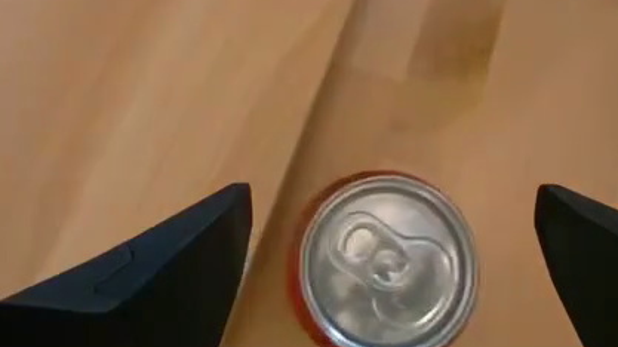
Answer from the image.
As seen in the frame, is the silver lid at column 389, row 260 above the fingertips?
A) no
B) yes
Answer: A
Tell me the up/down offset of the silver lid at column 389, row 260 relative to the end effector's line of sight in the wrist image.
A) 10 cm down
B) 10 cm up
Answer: A
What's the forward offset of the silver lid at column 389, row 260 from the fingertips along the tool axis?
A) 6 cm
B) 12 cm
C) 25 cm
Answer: B
